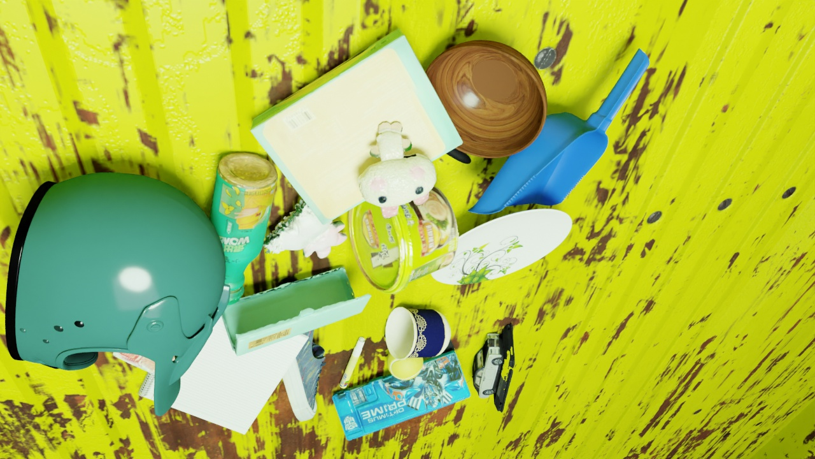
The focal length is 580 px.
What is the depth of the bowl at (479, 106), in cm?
68.2
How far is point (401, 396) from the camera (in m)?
1.079
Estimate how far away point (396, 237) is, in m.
0.718
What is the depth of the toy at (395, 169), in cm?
64.7
